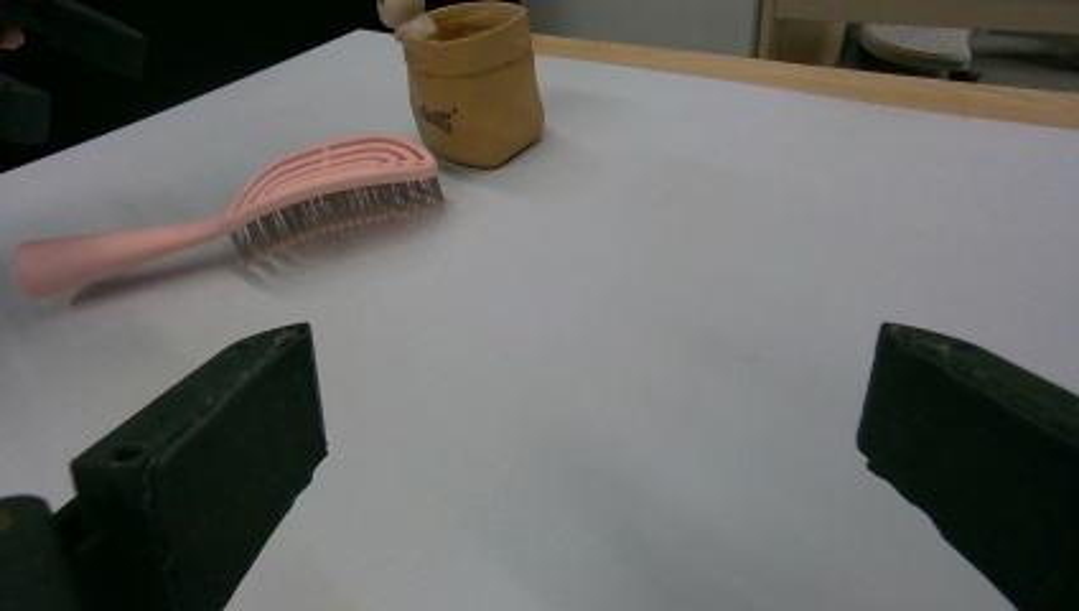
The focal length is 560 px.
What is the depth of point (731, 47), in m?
1.376
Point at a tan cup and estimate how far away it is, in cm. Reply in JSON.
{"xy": [474, 90], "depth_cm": 30.6}
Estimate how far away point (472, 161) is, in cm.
33.6
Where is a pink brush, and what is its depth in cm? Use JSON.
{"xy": [362, 182], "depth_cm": 29.1}
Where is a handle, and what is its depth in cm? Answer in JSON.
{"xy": [62, 263], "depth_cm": 28.0}
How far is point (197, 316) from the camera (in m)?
0.274
